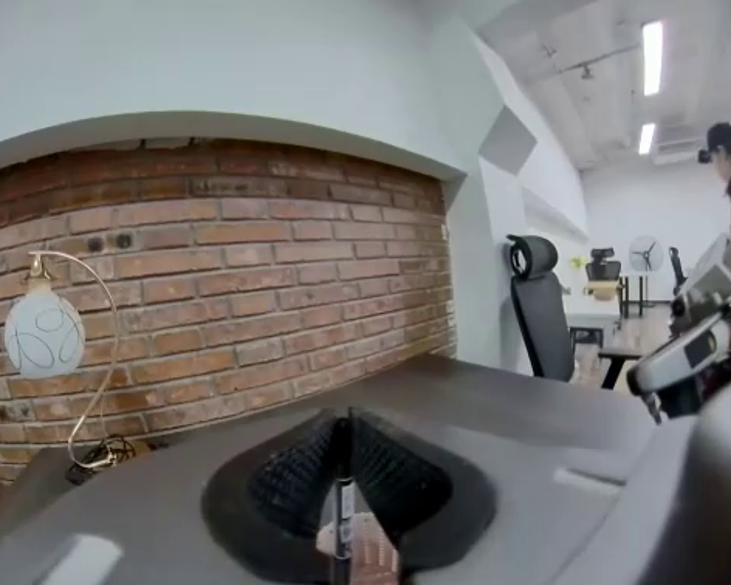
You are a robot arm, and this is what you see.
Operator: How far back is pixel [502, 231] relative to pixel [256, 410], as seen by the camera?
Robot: Around 35.7 cm
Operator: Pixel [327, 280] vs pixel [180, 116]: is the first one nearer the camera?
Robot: No
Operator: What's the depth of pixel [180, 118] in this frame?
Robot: Around 31.0 cm
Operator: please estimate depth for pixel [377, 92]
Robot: Around 58.3 cm
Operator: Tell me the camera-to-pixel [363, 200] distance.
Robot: Around 70.3 cm
